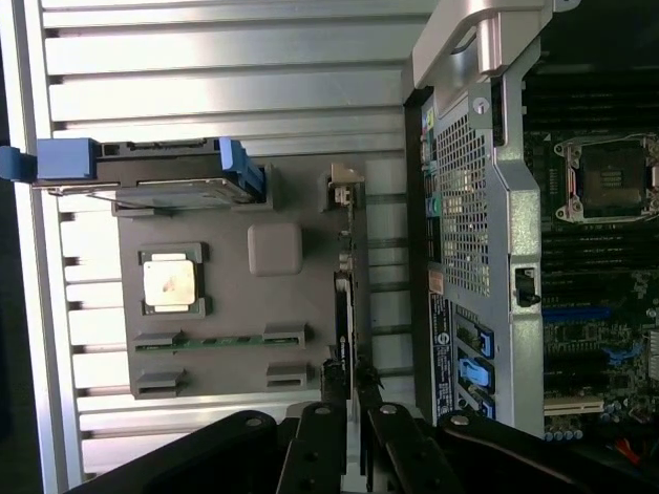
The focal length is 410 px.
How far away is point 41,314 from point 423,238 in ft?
1.13

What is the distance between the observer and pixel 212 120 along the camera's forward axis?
36.6cm

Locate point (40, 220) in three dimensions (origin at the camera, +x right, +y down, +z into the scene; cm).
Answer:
(-25.8, -2.3, 36.6)

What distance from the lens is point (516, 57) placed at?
207 mm

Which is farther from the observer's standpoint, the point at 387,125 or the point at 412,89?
the point at 387,125

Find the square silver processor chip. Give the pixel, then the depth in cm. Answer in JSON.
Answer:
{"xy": [171, 283], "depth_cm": 34.7}

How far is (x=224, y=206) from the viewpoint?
349 millimetres

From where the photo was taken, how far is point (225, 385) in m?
0.37

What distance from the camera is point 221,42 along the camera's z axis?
36.4cm

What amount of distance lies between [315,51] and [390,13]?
0.07 meters

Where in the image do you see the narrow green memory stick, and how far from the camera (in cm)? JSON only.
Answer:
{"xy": [217, 342], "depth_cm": 35.1}

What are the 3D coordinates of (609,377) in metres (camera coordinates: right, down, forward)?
(0.249, 0.116, 0.362)

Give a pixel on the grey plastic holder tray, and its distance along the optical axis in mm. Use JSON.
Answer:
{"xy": [232, 364], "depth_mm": 366}

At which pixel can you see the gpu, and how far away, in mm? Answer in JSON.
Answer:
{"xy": [347, 292], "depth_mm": 293}

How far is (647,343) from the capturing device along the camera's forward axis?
0.36 m

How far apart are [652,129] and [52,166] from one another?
449 millimetres

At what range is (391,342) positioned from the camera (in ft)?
1.24

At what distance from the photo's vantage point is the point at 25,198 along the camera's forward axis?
0.36 meters

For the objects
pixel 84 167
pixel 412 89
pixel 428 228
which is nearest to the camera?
pixel 84 167

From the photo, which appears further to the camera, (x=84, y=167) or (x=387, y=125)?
(x=387, y=125)

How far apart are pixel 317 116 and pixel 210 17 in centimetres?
12.8
